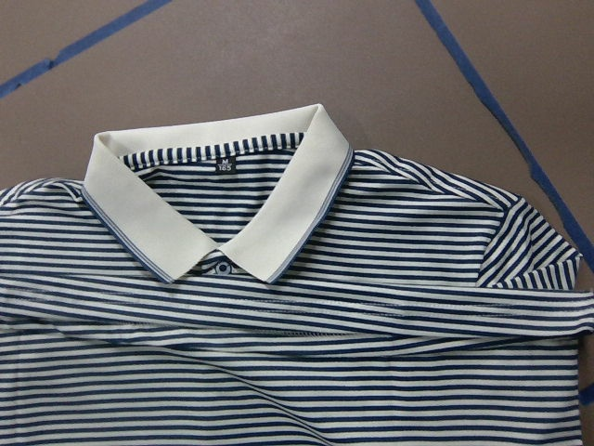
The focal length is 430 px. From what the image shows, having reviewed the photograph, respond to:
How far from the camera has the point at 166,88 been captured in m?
0.32

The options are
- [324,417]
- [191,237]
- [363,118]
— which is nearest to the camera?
[324,417]

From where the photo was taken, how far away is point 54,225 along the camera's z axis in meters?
0.30

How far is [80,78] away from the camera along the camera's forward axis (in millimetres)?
323

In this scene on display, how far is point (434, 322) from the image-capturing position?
0.880 ft

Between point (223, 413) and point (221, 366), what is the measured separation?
0.103ft

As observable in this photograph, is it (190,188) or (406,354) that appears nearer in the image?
(406,354)

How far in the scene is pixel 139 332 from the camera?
27.7 centimetres

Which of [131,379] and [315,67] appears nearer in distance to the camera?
[131,379]

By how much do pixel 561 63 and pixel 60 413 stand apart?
1.401ft

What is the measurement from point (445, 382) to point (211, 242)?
0.18 metres

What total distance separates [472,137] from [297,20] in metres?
0.16

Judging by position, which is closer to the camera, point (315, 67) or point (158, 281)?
point (158, 281)

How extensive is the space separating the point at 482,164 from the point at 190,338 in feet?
0.77

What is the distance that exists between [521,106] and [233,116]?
210 mm

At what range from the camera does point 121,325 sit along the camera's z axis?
0.916 feet

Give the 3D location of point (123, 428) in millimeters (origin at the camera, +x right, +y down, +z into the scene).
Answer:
(-113, 135, 279)

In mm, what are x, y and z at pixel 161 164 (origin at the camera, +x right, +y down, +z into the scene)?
(-94, -39, 294)

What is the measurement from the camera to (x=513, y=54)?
0.32 meters

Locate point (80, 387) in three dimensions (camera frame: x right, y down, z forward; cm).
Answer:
(-14.4, 11.0, 28.2)

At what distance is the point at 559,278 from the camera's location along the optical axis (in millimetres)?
276

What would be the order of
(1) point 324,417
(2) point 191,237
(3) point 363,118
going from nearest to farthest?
(1) point 324,417, (2) point 191,237, (3) point 363,118

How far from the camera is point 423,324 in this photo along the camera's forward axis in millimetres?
268
